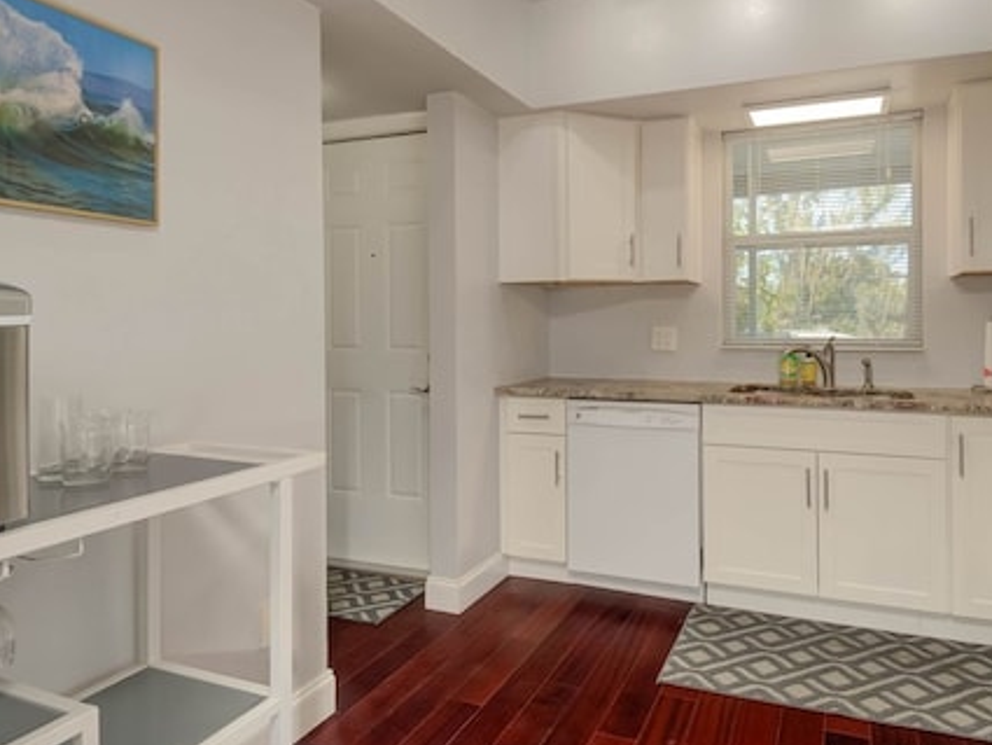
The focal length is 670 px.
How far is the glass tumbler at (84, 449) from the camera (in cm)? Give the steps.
Endpoints: (87, 412), (87, 485)
Real span ≈ 13.9 cm
Span in the image = 485 - 412 = 73 px
Distance from the camera = focal length · real span / span in the image = 670 · 13.9 / 73 = 127.6 cm
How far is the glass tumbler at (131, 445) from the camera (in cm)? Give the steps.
Endpoints: (133, 411), (129, 471)
Real span ≈ 12.3 cm
Span in the image = √((133 - 129)² + (471 - 411)²) = 60 px
Distance from the camera = focal length · real span / span in the image = 670 · 12.3 / 60 = 137.3 cm
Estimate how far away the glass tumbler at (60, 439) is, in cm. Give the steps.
Endpoints: (64, 396), (53, 482)
Real span ≈ 17.4 cm
Span in the image = √((64 - 53)² + (482 - 396)²) = 87 px
Distance from the camera = focal length · real span / span in the image = 670 · 17.4 / 87 = 134.0 cm
